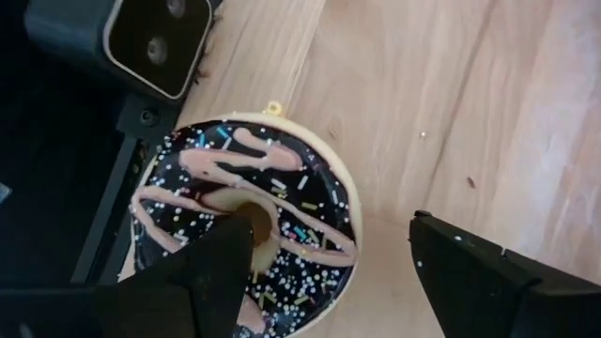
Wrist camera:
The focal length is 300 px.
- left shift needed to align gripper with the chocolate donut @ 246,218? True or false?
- true
